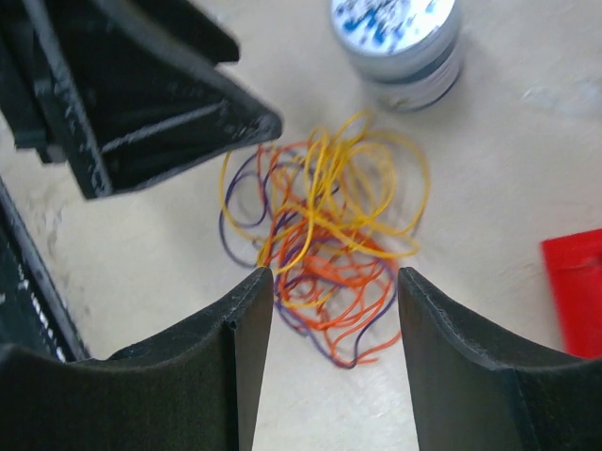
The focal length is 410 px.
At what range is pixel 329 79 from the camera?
0.28 meters

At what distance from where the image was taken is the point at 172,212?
32.2 cm

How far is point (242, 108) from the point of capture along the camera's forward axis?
6.76 inches

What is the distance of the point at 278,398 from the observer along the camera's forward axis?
0.897 ft

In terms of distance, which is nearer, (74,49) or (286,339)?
(74,49)

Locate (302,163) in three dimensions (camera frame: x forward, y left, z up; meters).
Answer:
(0.280, -0.002, 0.042)

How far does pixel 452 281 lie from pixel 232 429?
0.18 meters

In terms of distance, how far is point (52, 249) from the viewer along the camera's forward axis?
0.37 m

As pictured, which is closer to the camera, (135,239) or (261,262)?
(261,262)

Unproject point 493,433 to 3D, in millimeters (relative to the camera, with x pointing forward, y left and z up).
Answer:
(59, -29, -32)

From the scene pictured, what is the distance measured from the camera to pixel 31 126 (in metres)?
0.15

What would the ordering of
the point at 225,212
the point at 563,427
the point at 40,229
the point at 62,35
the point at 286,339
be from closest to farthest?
1. the point at 563,427
2. the point at 62,35
3. the point at 286,339
4. the point at 225,212
5. the point at 40,229

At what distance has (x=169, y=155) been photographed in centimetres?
17.4

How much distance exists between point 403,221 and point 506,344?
0.585 feet

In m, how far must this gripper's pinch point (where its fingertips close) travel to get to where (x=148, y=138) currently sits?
0.09

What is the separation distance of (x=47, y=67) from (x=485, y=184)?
0.696 ft

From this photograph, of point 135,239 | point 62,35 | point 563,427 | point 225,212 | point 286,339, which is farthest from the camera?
point 135,239

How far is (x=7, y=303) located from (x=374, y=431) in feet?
1.10

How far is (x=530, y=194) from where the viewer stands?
22.2cm

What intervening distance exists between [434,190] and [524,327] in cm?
9.4

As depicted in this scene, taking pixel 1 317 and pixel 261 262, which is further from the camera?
pixel 1 317

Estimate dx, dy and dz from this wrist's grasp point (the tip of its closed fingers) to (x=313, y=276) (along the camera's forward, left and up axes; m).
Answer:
(0.121, 0.003, -0.016)

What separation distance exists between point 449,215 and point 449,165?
0.100ft

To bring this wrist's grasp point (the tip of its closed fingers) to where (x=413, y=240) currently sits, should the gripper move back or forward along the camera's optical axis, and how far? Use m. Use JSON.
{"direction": "forward", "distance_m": 0.097}

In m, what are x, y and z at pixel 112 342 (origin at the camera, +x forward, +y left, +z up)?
(0.335, 0.148, -0.093)

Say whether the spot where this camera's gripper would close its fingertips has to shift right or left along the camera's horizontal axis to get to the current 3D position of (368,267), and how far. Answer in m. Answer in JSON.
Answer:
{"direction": "right", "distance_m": 0.031}

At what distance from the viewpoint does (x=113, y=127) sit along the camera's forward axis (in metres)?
0.15
